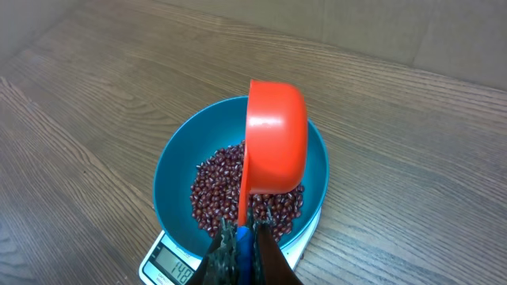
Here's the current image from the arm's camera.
| the white scale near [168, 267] offset from gripper (L/R) | Left by 0.096 metres. |
| claw tip to the blue bowl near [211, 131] distance | 0.217 metres. |
| depth of the white scale | 0.291 metres. |
